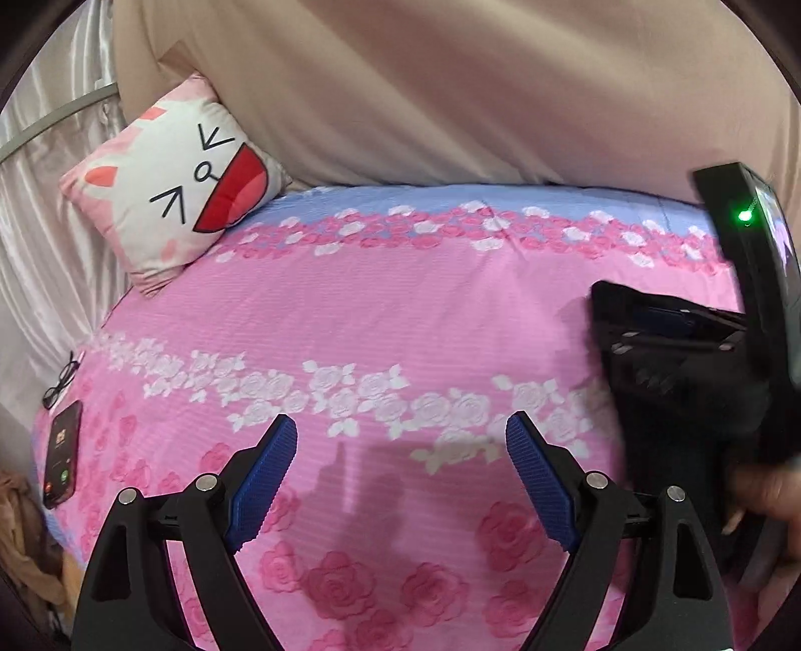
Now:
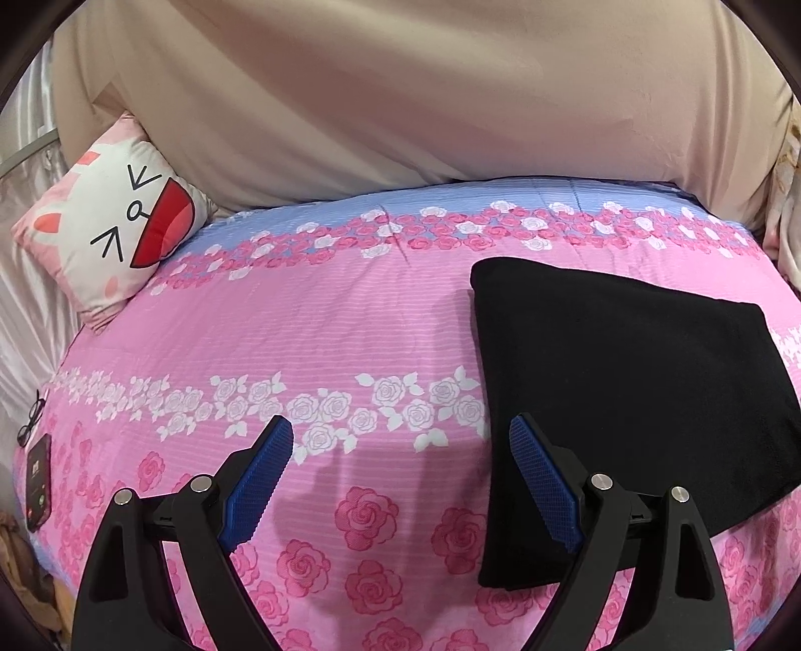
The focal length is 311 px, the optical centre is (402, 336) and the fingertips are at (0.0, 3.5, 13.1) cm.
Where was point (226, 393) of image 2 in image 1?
[327, 382]
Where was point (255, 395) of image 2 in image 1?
[367, 389]
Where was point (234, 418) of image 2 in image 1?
[340, 414]
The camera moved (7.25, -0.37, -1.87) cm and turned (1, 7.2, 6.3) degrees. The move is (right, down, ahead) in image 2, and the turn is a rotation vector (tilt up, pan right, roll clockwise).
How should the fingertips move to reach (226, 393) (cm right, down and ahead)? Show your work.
Same point in image 1: (327, 382)
Lens distortion: too large to triangulate
Estimated depth ≈ 23.2 cm
Right of the camera ≈ -15.1 cm
Down from the camera ≈ 4.9 cm
From the fingertips = (right, down, depth) − fingertips = (-15.1, 4.9, 23.2) − (0.0, 3.5, 13.1) = (-15.1, 1.4, 10.1) cm
Between the fingers? no
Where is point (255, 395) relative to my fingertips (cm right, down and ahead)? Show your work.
Same point in image 1: (367, 389)
Lens distortion: too large to triangulate
Estimated depth ≈ 22.6 cm
Right of the camera ≈ -11.8 cm
Down from the camera ≈ 4.8 cm
From the fingertips = (right, down, depth) − fingertips = (-11.8, 4.8, 22.6) − (0.0, 3.5, 13.1) = (-11.8, 1.3, 9.5) cm
Between the fingers? no
